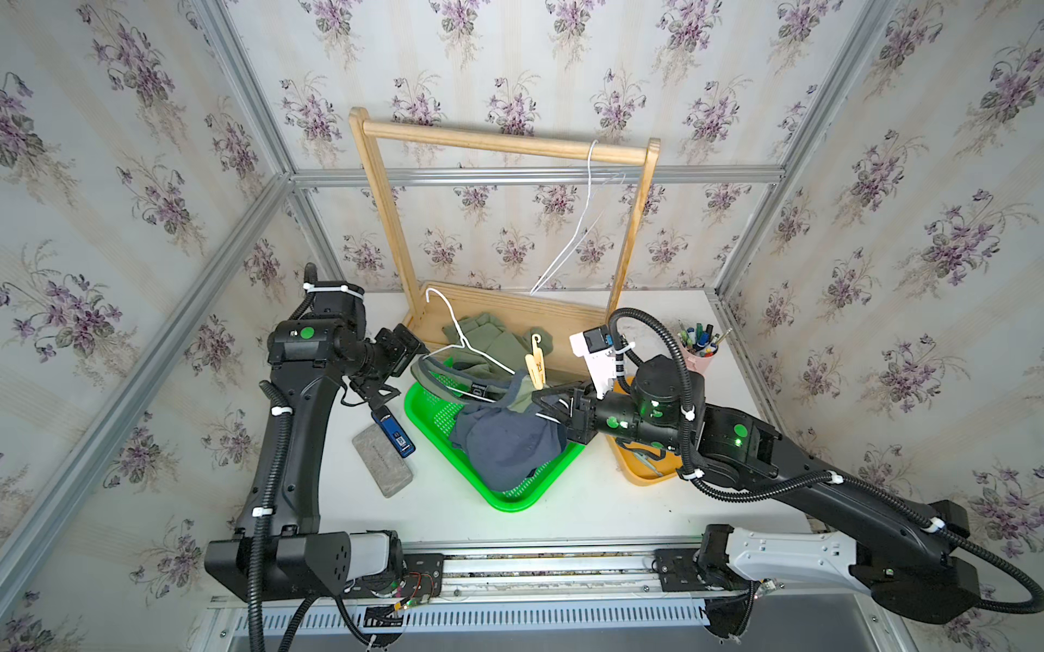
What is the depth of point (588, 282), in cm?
125.9
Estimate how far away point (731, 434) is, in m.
0.443
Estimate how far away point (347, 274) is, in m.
1.211
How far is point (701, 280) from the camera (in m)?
1.268
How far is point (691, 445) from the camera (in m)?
0.447
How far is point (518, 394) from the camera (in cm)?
60.1
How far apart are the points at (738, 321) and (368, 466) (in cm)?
110.5
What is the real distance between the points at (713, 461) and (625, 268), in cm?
47.3
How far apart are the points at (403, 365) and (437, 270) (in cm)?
62.9
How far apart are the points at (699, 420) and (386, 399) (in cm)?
48.1
